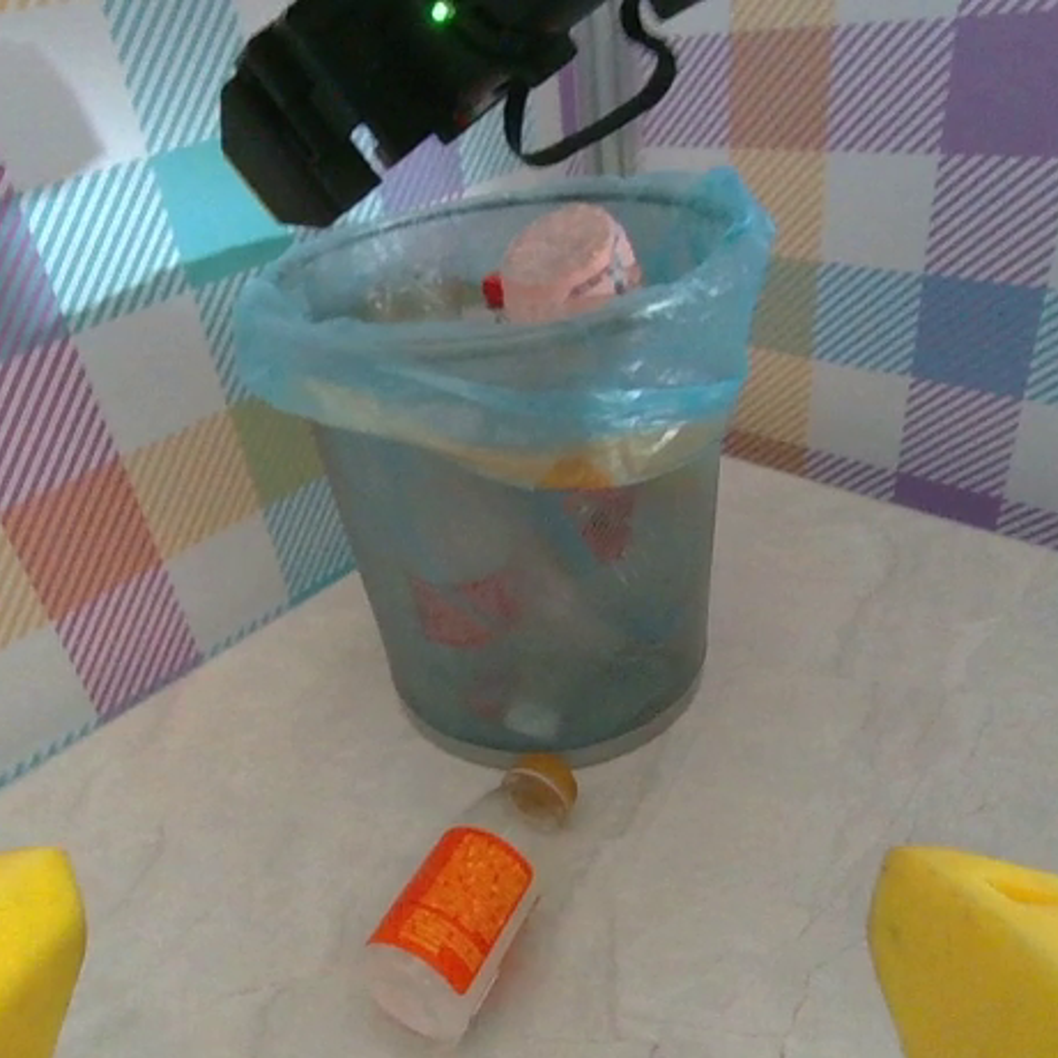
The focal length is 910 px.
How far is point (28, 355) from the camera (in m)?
0.56
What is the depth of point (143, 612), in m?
0.67
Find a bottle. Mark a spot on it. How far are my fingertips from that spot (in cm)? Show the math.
Where the fingertips would meet: at (475, 896), depth ≈ 9.3 cm
Bottle: at (438, 948), depth ≈ 39.0 cm
Ahead = object depth − fingertip depth = 39.0 − 9.3 = 29.7 cm
Right of the fingertips ≈ -1.4 cm
Down from the fingertips ≈ 13.5 cm
Distance = √(ahead² + right² + down²) = √(29.7² + (-1.4)² + 13.5²) = 32.7 cm
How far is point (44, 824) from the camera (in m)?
0.57
